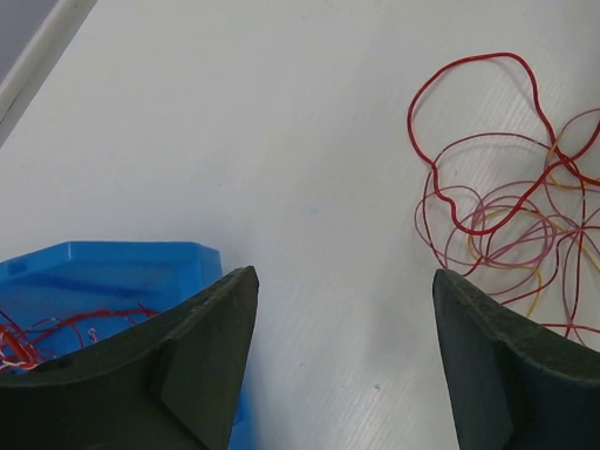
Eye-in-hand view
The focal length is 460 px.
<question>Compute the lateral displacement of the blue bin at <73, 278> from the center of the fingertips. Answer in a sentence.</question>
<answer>I need to move sideways to line up with the blue bin at <73, 278>, and the move is 15.2 cm left.</answer>
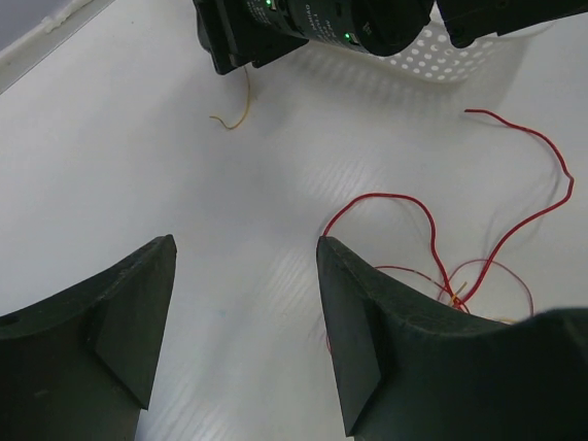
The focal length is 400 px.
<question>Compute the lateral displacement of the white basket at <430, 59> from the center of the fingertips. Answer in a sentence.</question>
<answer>I need to move sideways to line up with the white basket at <430, 59>, and the move is 14.8 cm right.</answer>
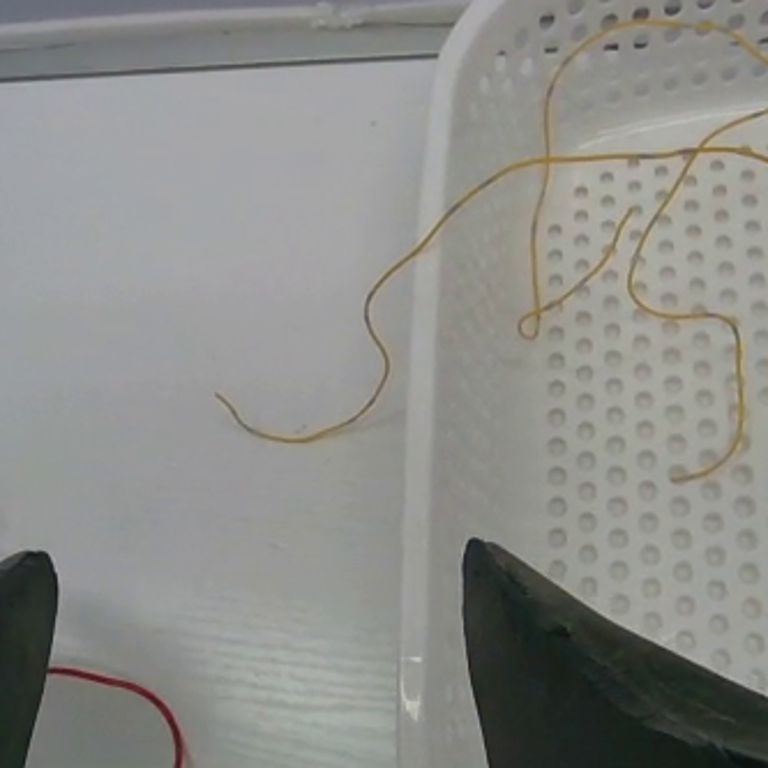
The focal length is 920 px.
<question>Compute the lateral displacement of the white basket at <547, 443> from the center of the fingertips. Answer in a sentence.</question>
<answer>I need to move sideways to line up with the white basket at <547, 443>, and the move is 10.5 cm right.</answer>
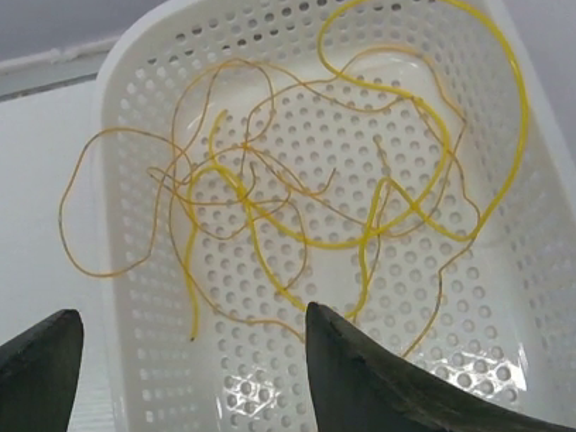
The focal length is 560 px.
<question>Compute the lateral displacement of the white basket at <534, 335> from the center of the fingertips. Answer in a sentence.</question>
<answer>I need to move sideways to line up with the white basket at <534, 335>, and the move is 18.4 cm right.</answer>
